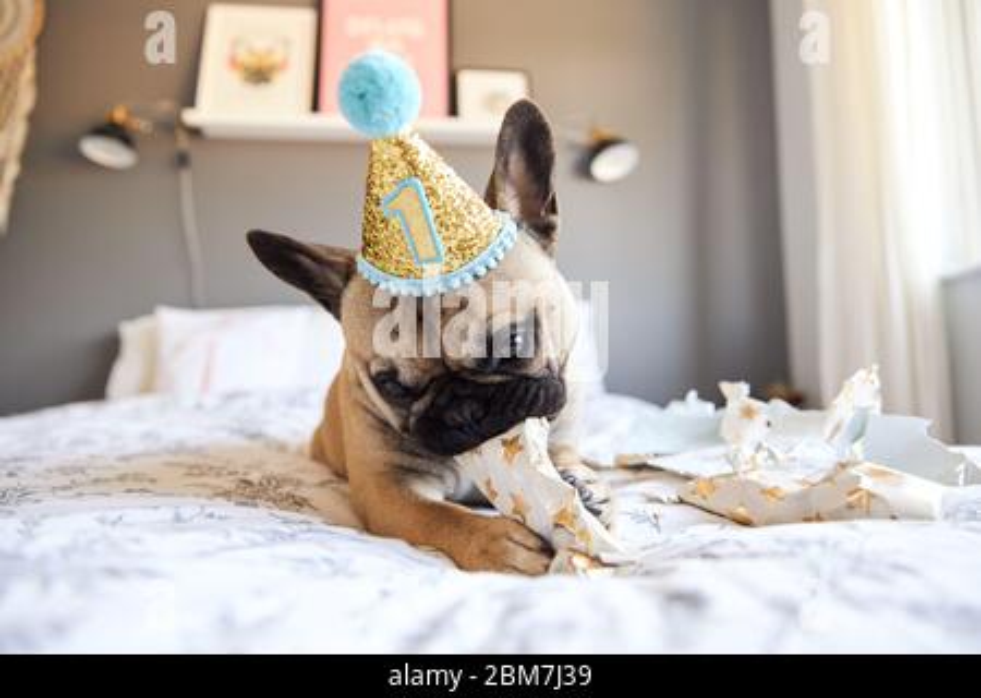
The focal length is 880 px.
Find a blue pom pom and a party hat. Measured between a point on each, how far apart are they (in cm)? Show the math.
Blue pom pom: pixel (380, 94), depth ≈ 57.7 cm
Party hat: pixel (415, 193), depth ≈ 58.7 cm
Gap in the image plane ≈ 6.7 cm
Depth gap = 58.7 - 57.7 = 1.0 cm
Total distance = sqrt(gap in the image plane^2 + depth gap^2) = sqrt(6.7^2 + 1.0^2) = 6.8 cm
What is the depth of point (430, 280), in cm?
59.0
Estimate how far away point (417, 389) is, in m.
0.616
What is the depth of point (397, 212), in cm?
59.5
